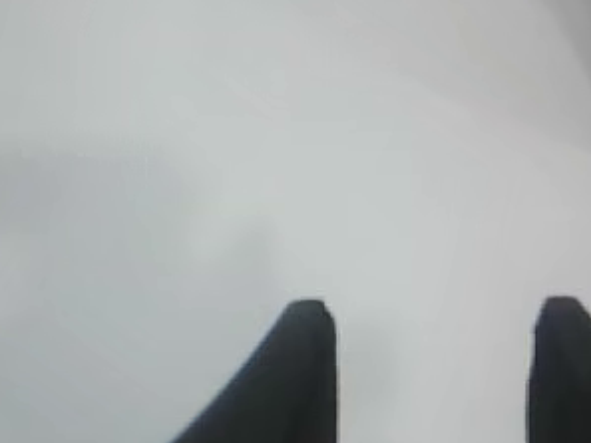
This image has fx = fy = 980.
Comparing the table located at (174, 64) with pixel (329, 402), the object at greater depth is the table located at (174, 64).
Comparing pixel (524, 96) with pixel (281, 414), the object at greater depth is pixel (524, 96).
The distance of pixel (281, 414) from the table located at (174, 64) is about 390mm.
